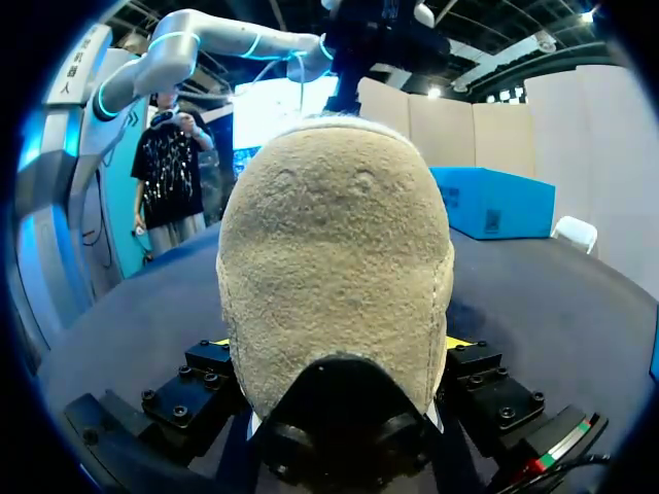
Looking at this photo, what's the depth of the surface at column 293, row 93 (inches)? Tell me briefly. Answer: The surface at column 293, row 93 is at a depth of 56.7 in.
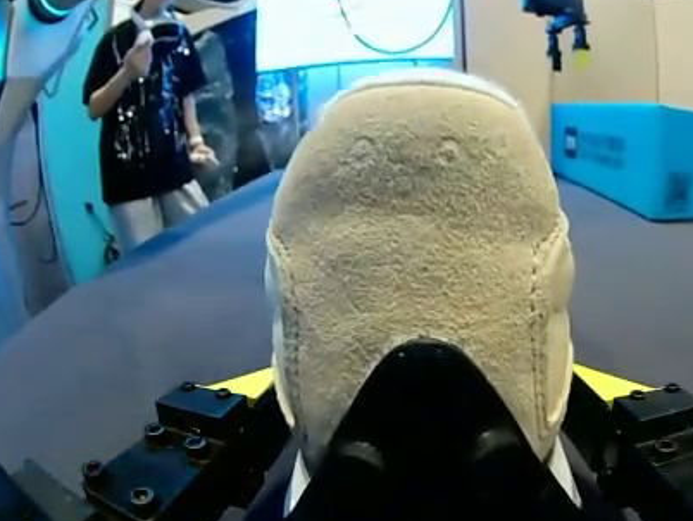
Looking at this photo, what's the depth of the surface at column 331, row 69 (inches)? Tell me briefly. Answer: The surface at column 331, row 69 is at a depth of 76.9 in.
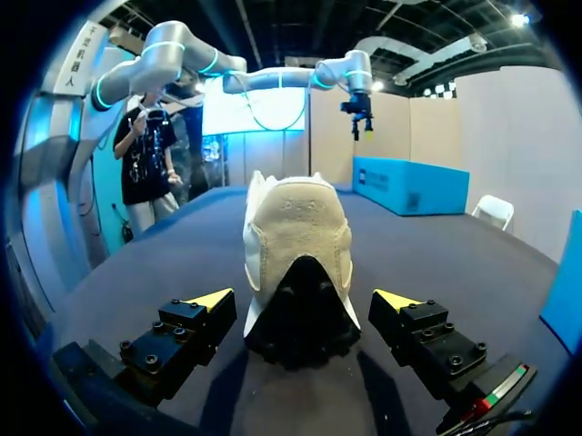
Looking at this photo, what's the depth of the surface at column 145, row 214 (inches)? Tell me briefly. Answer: The surface at column 145, row 214 is at a depth of 37.3 in.
